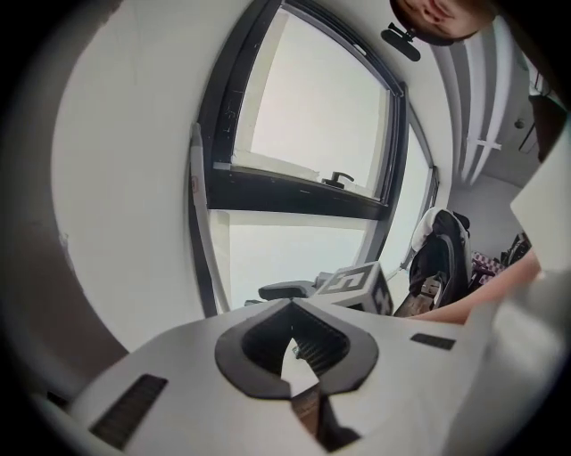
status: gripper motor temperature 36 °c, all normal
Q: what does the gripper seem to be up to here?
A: it looks like the open gripper is being held over or near a white surface by a window, but the exact task isn't clear.
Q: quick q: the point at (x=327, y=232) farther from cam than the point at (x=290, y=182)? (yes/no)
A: Yes
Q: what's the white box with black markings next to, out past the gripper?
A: it's near the window
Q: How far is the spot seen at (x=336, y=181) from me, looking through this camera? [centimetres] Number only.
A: 50.3
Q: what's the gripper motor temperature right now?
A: 36 °c
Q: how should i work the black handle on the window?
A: turn it gently, don't force it
